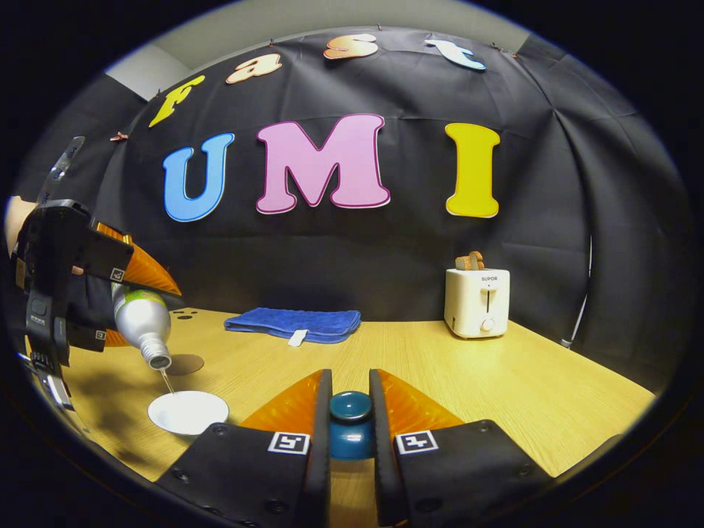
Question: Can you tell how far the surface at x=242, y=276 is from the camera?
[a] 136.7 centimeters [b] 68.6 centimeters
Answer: [b] 68.6 centimeters

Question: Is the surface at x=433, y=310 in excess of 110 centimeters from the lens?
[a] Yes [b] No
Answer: [b] No

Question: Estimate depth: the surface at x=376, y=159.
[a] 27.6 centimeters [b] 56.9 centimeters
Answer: [b] 56.9 centimeters

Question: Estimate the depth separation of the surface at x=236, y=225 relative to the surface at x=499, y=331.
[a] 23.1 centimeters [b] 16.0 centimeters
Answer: [a] 23.1 centimeters

